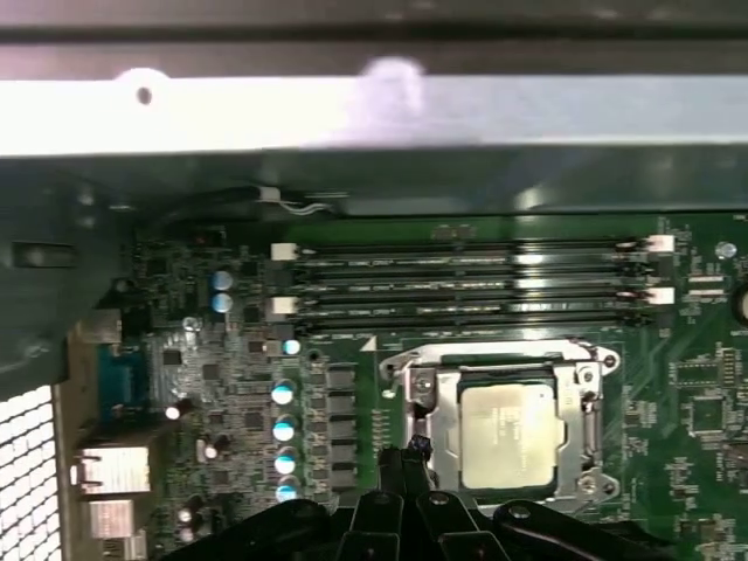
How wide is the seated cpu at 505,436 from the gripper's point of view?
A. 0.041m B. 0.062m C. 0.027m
A.
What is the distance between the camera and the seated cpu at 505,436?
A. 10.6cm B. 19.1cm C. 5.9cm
B.
